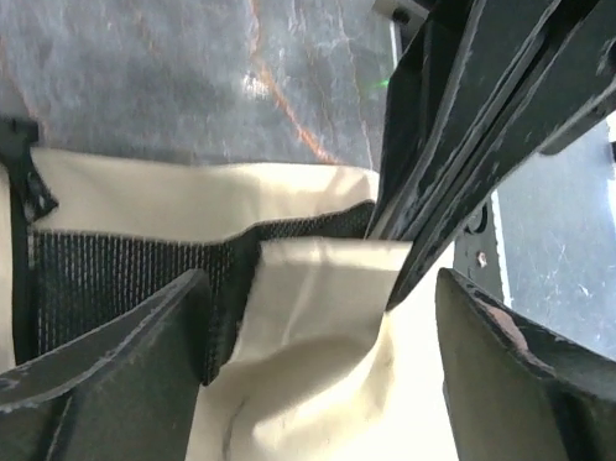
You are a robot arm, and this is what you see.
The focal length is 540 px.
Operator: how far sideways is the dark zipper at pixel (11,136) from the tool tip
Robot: left: 9.6cm
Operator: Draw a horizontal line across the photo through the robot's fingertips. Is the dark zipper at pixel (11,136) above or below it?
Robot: above
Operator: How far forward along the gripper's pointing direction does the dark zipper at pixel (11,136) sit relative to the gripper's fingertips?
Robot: 4.4cm
